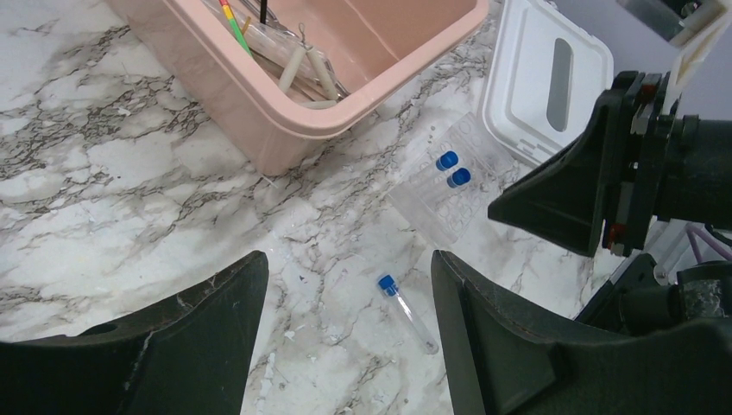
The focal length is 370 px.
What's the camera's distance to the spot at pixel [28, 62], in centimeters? Approx. 28.0 centimeters.
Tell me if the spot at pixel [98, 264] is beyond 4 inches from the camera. Yes.
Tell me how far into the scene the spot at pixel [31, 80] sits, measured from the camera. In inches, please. Approx. 10.9 inches.
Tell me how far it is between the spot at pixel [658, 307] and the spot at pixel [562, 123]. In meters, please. Approx. 0.248 meters.
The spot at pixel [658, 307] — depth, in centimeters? Approx. 40.7 centimeters.
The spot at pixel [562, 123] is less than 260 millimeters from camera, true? No.
